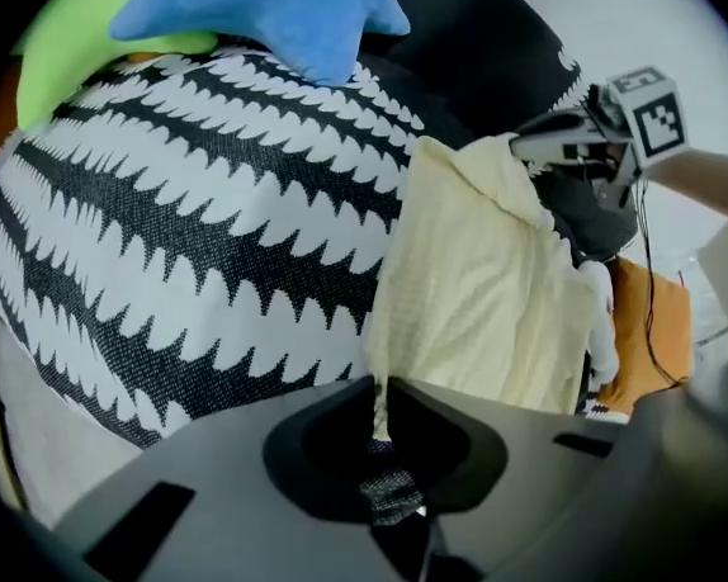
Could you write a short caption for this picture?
Two robotic grippers hold a piece of fabric beside a boldly patterned surface with plush items on it.

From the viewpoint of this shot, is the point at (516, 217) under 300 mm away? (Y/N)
Y

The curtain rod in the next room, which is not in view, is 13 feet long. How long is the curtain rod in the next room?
The curtain rod in the next room is 13 feet long.

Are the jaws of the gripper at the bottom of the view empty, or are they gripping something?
Gripping pale yellow cloth

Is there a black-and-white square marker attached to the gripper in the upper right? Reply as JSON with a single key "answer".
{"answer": "yes"}

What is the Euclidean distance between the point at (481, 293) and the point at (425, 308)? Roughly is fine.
59 mm

